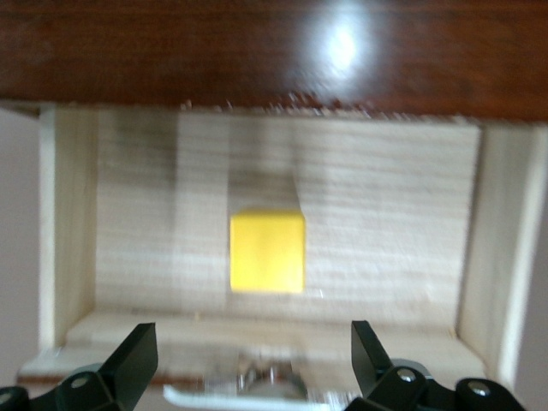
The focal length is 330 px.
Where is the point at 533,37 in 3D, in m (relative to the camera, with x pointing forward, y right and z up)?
(0.168, 0.131, 0.087)

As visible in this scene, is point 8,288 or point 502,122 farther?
point 8,288

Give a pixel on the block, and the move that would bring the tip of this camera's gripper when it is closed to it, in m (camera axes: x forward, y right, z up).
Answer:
[267, 253], offset (0.053, 0.005, 0.030)

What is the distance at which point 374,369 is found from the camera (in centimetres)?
11.5

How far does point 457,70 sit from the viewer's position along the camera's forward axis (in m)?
0.169

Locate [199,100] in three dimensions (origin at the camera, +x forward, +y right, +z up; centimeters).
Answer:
(17.2, -4.0, 5.5)

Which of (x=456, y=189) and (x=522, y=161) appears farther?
(x=456, y=189)

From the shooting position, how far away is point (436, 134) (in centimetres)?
25.8

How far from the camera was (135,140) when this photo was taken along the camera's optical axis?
0.850ft

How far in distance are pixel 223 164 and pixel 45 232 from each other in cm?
13.0

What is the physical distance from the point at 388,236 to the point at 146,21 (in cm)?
21.9

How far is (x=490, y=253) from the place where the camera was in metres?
0.241

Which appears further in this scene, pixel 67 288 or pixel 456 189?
pixel 456 189

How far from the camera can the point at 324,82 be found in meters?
0.171

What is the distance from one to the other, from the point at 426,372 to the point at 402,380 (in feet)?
0.495

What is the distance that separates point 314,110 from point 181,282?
17.7 centimetres

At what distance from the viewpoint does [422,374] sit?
10.4 cm

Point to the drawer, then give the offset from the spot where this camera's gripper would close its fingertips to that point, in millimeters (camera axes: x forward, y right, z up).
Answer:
(68,257), offset (71, -137, 24)

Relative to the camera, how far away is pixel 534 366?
0.920 feet
